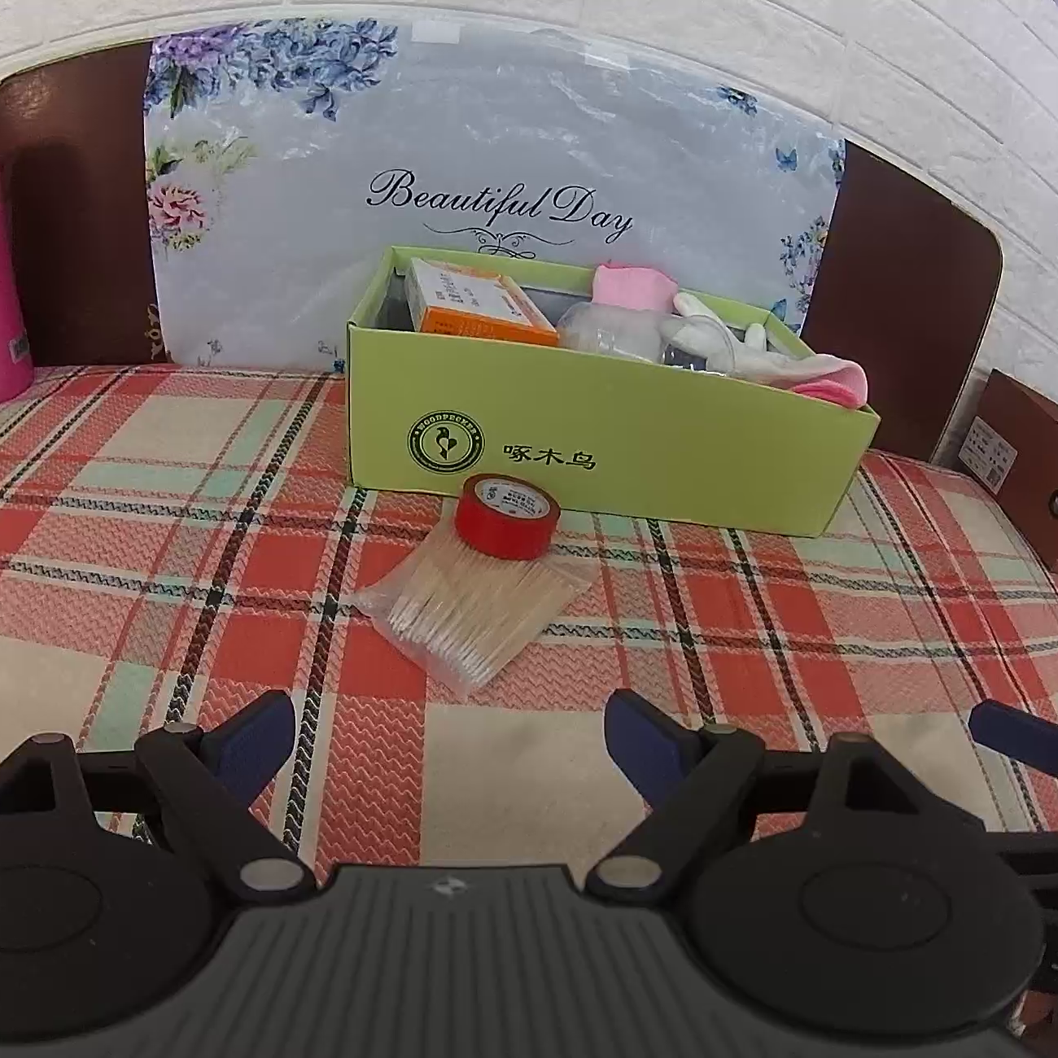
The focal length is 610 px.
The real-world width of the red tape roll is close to 0.045 metres.
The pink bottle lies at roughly 0.341 metres from the camera.
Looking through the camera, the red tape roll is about 0.264 metres away.
